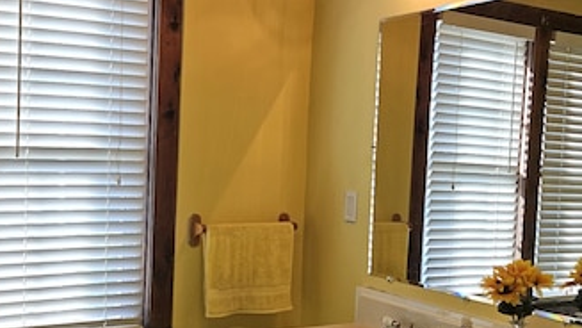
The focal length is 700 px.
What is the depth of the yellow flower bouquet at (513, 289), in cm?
188.3
